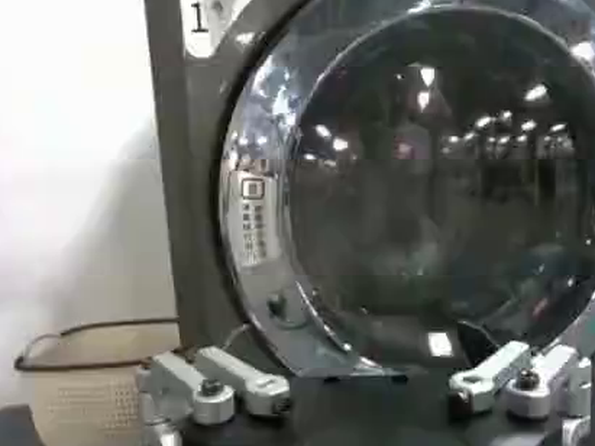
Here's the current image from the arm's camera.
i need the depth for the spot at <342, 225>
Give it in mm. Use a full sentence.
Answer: Seen from the camera, the spot at <342, 225> lies at a depth of 593mm.
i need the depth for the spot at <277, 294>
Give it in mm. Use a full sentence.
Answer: Seen from the camera, the spot at <277, 294> lies at a depth of 562mm.
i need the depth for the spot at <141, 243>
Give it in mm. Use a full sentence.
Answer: Seen from the camera, the spot at <141, 243> lies at a depth of 1366mm.
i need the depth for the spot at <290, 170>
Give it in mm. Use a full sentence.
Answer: Seen from the camera, the spot at <290, 170> lies at a depth of 548mm.
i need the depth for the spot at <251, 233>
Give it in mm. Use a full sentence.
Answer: Seen from the camera, the spot at <251, 233> lies at a depth of 549mm.
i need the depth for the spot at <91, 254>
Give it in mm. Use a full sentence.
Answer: Seen from the camera, the spot at <91, 254> lies at a depth of 1375mm.
